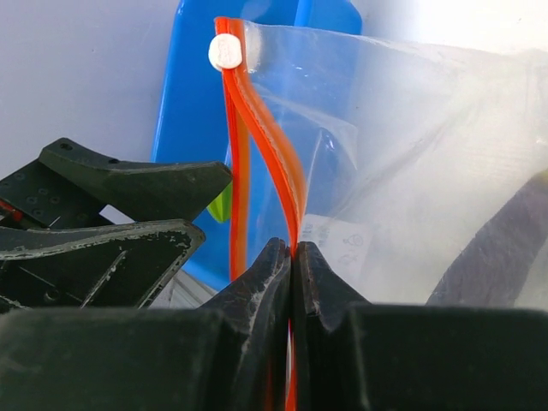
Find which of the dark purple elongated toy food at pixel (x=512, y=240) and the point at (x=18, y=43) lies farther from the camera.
The farther one is the point at (x=18, y=43).

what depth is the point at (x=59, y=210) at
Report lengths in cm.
It's about 23.1 centimetres away.

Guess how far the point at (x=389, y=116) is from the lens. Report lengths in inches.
Its depth is about 15.8 inches.

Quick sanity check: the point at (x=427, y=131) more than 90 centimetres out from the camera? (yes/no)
No

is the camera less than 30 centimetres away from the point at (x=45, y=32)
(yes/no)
No

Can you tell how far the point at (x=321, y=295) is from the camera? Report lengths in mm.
Approximately 90 millimetres.

